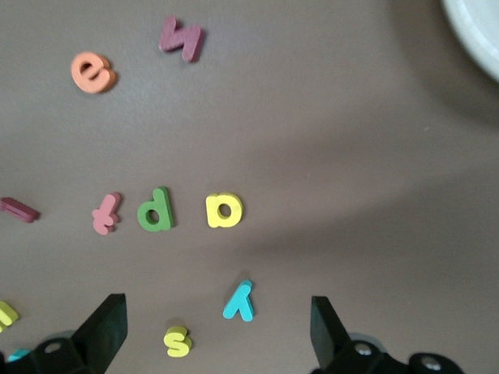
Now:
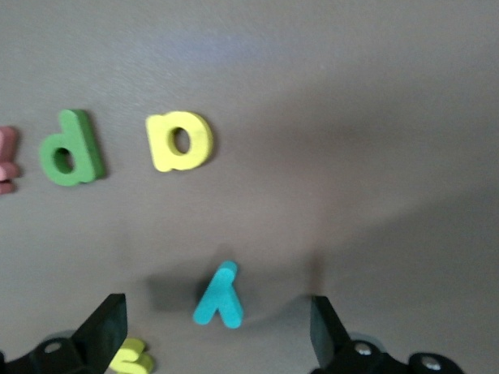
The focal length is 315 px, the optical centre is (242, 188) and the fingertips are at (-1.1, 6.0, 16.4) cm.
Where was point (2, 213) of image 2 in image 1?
[107, 244]
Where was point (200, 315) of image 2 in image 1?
[227, 313]
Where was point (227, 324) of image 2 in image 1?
[244, 319]
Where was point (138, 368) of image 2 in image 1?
[183, 345]
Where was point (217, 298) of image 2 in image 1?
[238, 302]
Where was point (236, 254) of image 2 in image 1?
[252, 275]
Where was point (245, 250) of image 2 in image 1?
[258, 273]
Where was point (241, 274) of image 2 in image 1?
[255, 288]
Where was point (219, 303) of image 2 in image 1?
[239, 306]
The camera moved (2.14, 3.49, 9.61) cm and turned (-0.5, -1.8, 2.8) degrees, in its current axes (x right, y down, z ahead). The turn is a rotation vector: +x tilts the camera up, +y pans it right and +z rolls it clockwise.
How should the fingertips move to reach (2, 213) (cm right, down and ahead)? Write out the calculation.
In image 1: (107, 244)
Lens distortion: small
Without the rotation = (107, 244) rotated by (0.5, 1.8, -2.8) degrees = (122, 247)
Shift in x = 122 - 2 = 120 px
Pixels from centre = 122 - 242 = -120 px
Depth = (focal length · move right - pixels from centre · move ahead) / shift = (315 · 2.14 - (-120) · 9.61) / 120 = (674.1 - (-1153.2)) / 120 = 1827.3 / 120 = 15.2 cm
Right of the camera = (x - centre x) · depth / focal length = (2 - 242) · 15.2 / 315 = -11.6 cm
Down from the camera = (y - centre y) · depth / focal length = (213 - 188) · 15.2 / 315 = 1.2 cm
From the fingertips = (right, down, depth) - fingertips = (-11.6, 1.2, 15.2) - (-1.1, 6.0, 16.4) = (-10.5, -4.8, -1.2) cm
Is that point where the fingertips would close? no
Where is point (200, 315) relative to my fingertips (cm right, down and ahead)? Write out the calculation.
In image 1: (227, 313)
Lens distortion: small
Without the rotation = (227, 313) rotated by (0.5, 1.8, -2.8) degrees = (243, 310)
Shift in x = 243 - 200 = 43 px
Pixels from centre = 243 - 242 = 1 px
Depth = (focal length · move right - pixels from centre · move ahead) / shift = (315 · 2.14 - 1 · 9.61) / 43 = (674.1 - 9.61) / 43 = 664.49 / 43 = 15.5 cm
Right of the camera = (x - centre x) · depth / focal length = (200 - 242) · 15.5 / 315 = -2.1 cm
Down from the camera = (y - centre y) · depth / focal length = (315 - 188) · 15.5 / 315 = 6.2 cm
From the fingertips = (right, down, depth) - fingertips = (-2.1, 6.2, 15.5) - (-1.1, 6.0, 16.4) = (-1.0, 0.2, -0.9) cm
Is that point where the fingertips would close? yes
